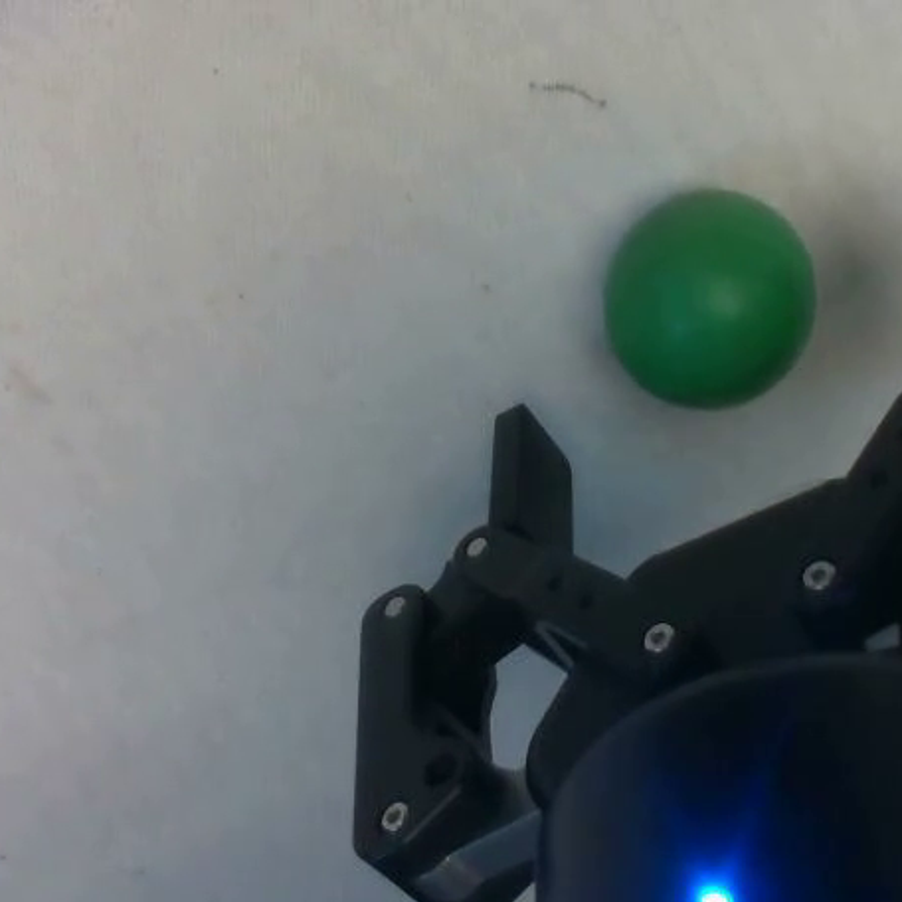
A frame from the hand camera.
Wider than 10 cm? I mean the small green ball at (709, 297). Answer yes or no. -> No
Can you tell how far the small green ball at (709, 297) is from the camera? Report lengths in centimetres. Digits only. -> 23.8
